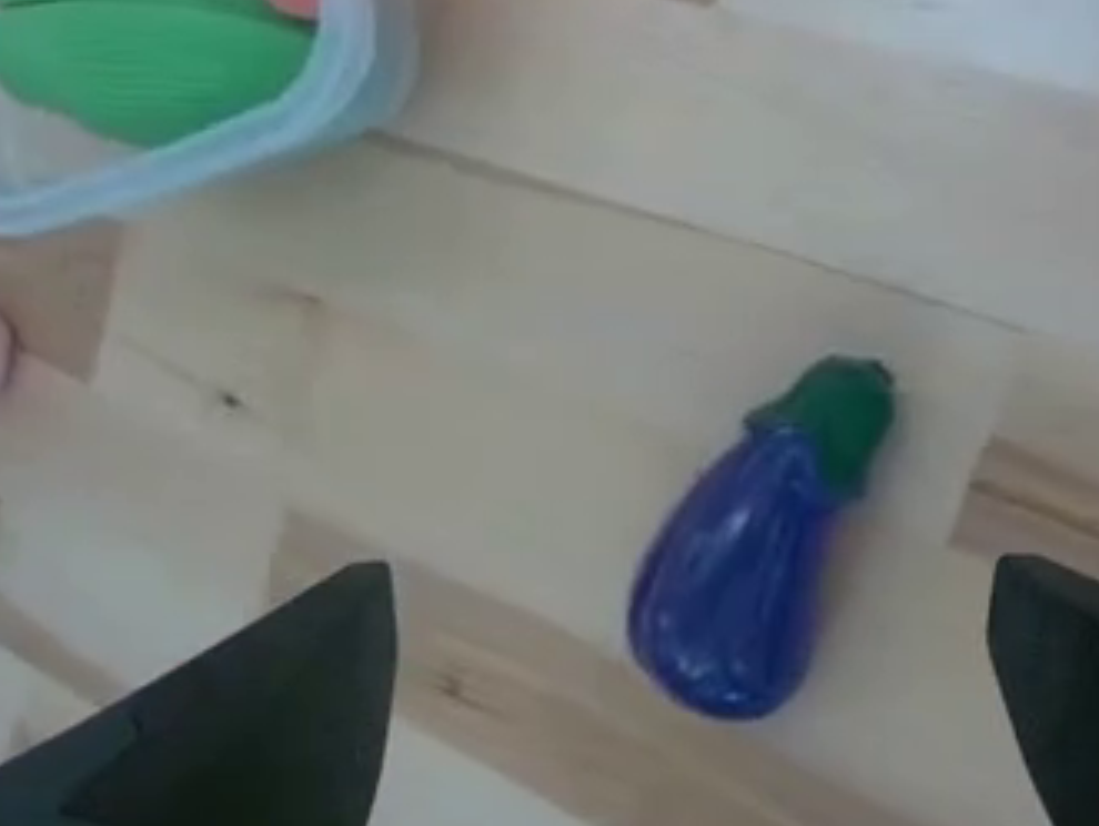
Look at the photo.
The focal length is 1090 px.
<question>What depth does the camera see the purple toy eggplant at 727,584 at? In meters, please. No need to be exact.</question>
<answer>0.20 m</answer>
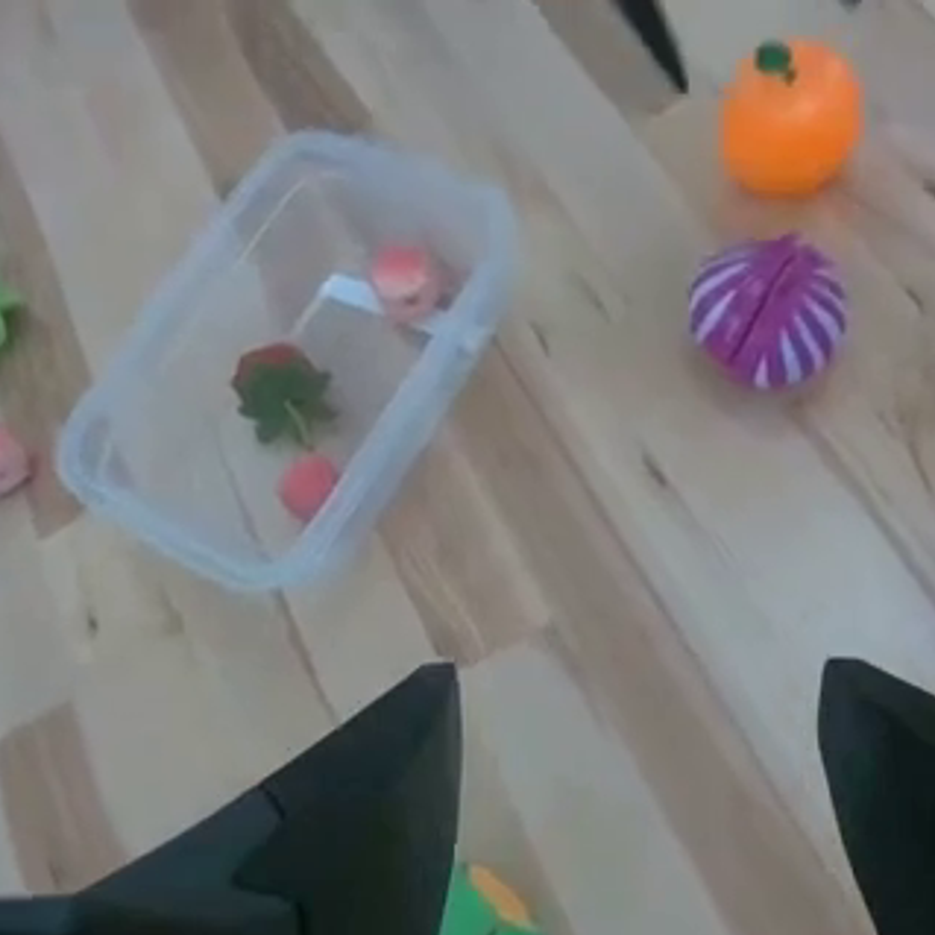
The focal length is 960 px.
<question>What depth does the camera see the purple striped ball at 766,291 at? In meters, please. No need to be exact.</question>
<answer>0.32 m</answer>
